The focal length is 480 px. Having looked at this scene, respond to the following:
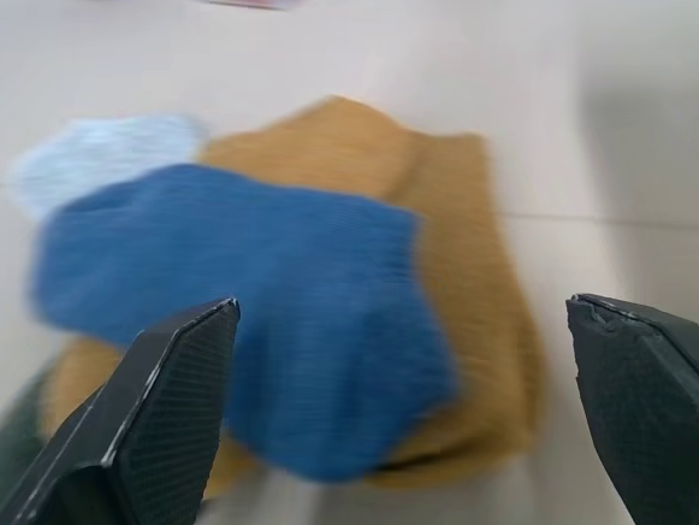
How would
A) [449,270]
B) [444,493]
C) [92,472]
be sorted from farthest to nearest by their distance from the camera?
[449,270] → [444,493] → [92,472]

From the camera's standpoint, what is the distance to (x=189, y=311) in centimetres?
8.8

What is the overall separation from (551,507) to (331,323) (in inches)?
2.68

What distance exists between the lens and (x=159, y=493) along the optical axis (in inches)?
2.50

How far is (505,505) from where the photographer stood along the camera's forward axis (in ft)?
0.370

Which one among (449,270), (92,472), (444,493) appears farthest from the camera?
(449,270)

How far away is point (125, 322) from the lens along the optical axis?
14.0 cm

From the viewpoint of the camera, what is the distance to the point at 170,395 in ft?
0.225

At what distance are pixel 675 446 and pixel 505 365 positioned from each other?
0.197ft

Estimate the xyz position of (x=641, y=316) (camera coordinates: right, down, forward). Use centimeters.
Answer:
(4.9, 0.9, 7.8)

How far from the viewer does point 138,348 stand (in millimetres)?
72

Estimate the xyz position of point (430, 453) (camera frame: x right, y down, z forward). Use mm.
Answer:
(19, 45, 112)

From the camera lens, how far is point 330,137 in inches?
8.07

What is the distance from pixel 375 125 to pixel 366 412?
0.136m

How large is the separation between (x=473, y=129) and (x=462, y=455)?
0.516 feet

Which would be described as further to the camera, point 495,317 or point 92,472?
point 495,317

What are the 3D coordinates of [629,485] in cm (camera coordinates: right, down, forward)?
(4.6, 3.6, 7.5)

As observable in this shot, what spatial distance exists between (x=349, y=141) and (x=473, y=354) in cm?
11.2

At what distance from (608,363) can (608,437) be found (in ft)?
0.044

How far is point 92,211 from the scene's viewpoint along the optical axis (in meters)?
0.176

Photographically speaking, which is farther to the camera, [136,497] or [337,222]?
[337,222]

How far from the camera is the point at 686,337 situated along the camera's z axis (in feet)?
0.231

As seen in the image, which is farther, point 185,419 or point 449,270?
point 449,270
